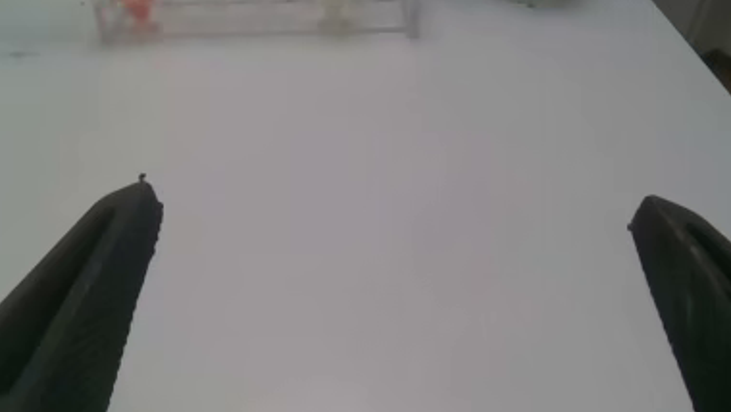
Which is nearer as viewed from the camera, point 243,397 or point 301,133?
point 243,397

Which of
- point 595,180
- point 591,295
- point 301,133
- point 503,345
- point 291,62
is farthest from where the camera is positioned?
point 291,62

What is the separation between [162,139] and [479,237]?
0.664 ft

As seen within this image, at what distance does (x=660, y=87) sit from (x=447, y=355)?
10.49 inches

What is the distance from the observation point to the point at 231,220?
1.099 feet

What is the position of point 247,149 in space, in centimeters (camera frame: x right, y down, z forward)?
(-7.2, -3.4, 37.9)

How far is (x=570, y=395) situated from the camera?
10.36 inches

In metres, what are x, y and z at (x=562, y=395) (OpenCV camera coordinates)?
(0.083, 0.080, 0.263)

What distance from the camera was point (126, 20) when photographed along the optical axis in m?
0.476

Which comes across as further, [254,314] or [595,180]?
[595,180]

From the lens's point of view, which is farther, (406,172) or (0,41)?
(0,41)

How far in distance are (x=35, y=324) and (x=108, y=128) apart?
33.7cm

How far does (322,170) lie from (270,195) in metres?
0.036

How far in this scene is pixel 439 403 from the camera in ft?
0.850

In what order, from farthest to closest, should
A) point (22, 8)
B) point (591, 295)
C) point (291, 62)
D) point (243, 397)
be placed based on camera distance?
1. point (22, 8)
2. point (291, 62)
3. point (591, 295)
4. point (243, 397)

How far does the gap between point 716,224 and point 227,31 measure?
0.355 meters

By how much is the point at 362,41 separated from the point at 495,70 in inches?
3.96

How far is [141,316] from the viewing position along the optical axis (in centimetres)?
28.9

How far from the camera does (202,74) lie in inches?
17.32

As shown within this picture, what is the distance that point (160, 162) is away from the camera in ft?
1.212

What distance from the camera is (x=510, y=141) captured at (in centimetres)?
38.7

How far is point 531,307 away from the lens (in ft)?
0.970

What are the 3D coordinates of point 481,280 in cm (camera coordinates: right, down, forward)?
(5.7, 3.7, 30.8)
